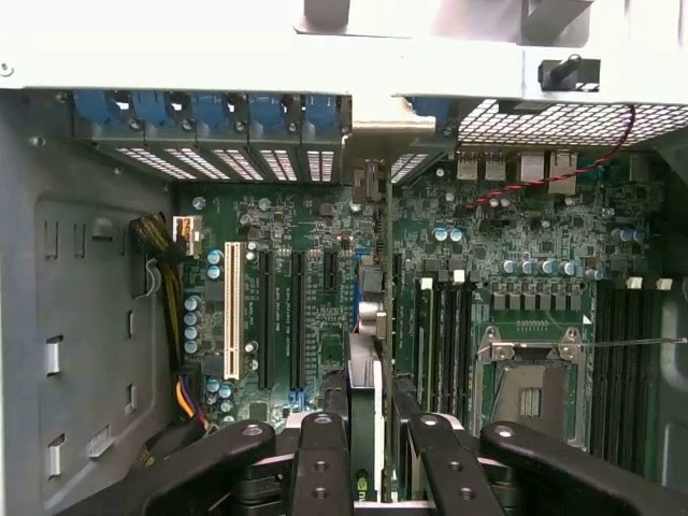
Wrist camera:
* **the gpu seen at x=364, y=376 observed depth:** 0.142 metres
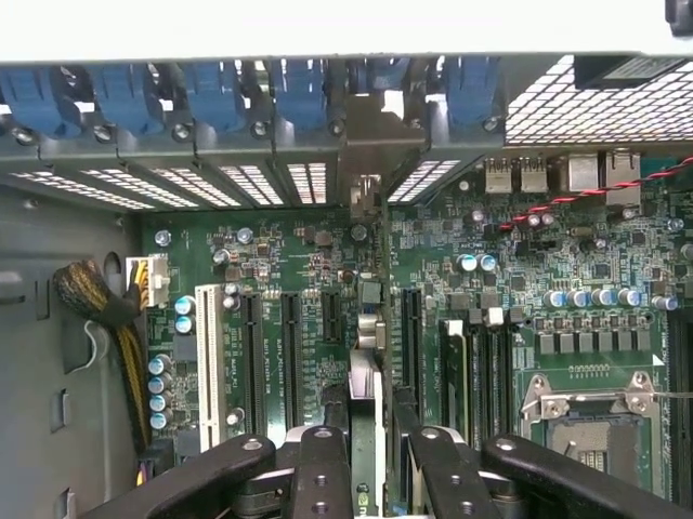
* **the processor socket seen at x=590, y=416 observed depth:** 0.222 metres
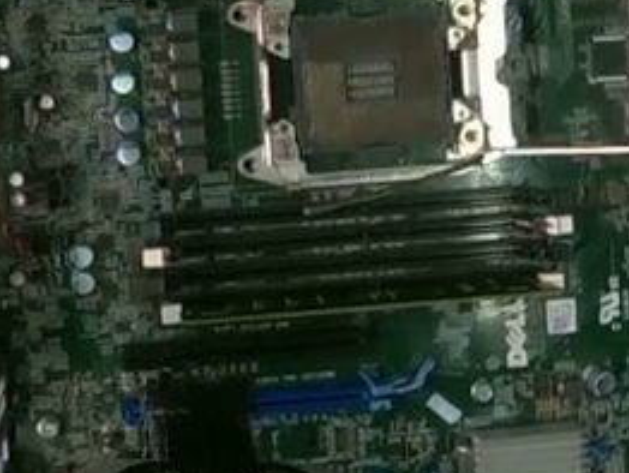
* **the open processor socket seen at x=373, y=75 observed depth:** 0.356 metres
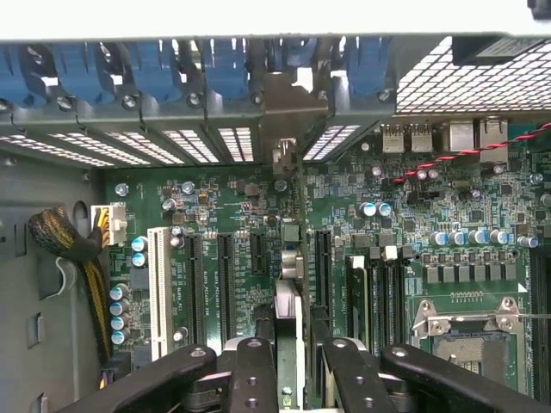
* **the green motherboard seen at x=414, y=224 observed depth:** 0.219 metres
